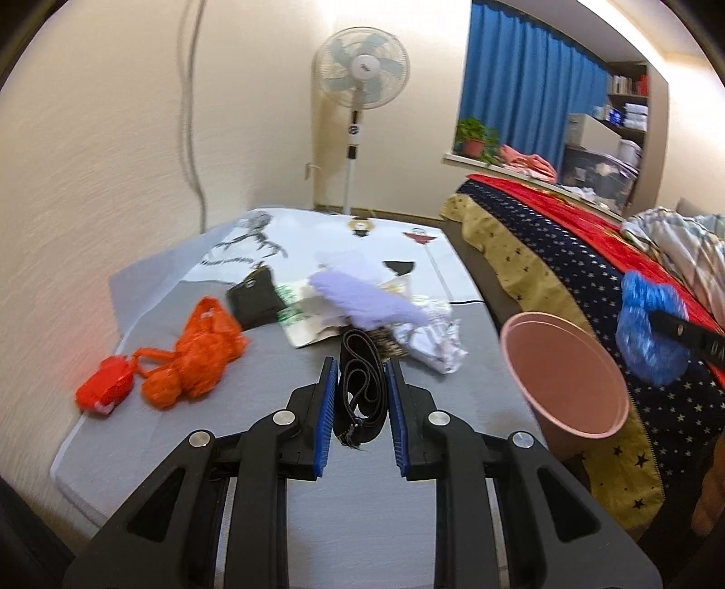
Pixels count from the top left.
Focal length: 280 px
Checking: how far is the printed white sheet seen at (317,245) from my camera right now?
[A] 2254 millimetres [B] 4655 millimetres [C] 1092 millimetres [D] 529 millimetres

D

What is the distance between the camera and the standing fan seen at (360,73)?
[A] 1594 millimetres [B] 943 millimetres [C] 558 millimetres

B

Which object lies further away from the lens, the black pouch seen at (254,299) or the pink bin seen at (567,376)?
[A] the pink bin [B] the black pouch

A

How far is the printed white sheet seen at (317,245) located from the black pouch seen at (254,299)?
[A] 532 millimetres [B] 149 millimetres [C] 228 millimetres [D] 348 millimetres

C

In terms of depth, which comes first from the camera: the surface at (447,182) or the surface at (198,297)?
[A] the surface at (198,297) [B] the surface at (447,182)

A

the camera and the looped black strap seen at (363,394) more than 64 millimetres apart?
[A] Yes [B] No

A

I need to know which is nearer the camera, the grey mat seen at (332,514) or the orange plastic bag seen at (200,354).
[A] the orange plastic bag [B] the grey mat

B

